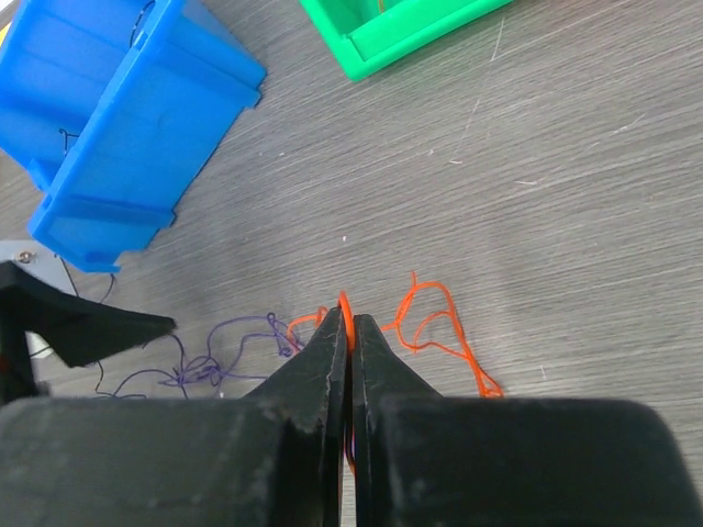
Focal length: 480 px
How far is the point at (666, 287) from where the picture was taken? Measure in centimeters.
Roughly 25.1 cm from the viewpoint.
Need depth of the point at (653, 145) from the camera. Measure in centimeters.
25.7 cm.
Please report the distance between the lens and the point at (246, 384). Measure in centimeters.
That's 38.8 cm.
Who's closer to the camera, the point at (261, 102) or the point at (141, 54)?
It looks like the point at (141, 54) is nearer.
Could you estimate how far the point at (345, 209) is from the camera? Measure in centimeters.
The camera is 35.0 cm from the point at (345, 209).
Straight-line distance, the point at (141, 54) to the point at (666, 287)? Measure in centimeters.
Just about 33.8 cm.
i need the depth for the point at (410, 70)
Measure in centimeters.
It's 33.0 cm away.
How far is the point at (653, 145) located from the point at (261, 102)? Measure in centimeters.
Looks like 28.4 cm.
